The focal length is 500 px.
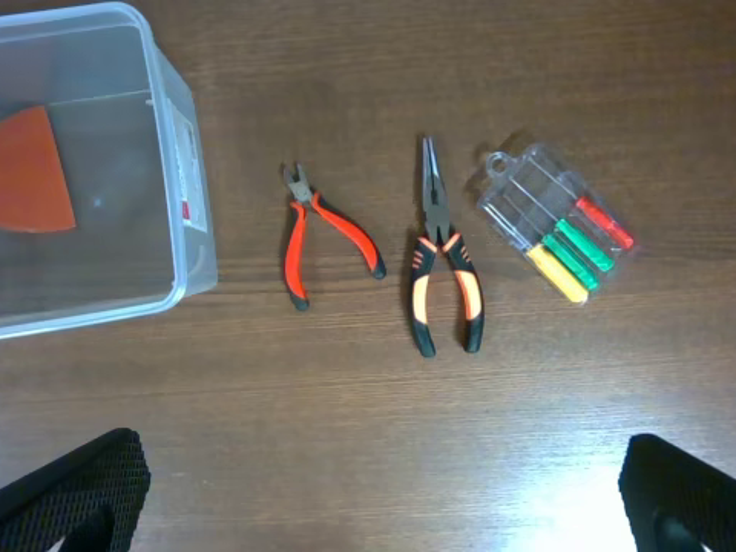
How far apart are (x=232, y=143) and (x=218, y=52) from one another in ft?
0.240

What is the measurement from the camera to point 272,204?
395 mm

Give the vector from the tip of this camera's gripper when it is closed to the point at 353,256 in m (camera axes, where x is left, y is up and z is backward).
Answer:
(0.014, 0.050, -0.298)

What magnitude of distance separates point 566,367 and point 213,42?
381 millimetres

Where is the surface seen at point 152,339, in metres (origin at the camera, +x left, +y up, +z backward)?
(0.170, -0.050, -0.398)

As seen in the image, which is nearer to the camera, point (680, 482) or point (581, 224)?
point (680, 482)

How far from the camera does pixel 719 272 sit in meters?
0.386

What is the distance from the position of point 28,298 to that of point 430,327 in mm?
319

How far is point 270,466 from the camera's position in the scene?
15.56 inches

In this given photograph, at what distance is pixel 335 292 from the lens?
1.292 ft

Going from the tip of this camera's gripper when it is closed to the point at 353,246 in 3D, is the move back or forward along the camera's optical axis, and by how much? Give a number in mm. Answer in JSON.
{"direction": "forward", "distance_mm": 298}

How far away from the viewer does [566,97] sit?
38.9cm

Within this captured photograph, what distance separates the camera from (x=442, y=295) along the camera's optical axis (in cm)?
39.1

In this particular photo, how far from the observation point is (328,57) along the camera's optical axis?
0.394m

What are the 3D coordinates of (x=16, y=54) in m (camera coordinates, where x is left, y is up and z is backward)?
(0.224, 0.141, -0.321)

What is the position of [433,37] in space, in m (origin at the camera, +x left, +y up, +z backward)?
(-0.052, 0.190, -0.392)

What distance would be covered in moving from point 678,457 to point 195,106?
1.319 ft

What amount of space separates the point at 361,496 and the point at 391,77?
1.090 feet

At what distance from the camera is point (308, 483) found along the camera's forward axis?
39.5 centimetres

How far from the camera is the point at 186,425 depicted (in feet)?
1.303

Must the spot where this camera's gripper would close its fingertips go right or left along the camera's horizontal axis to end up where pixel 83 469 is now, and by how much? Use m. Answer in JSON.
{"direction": "left", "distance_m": 0.046}

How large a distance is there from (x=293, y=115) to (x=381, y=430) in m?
0.258

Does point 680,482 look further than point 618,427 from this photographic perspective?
No

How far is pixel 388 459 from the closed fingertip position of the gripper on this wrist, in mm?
318
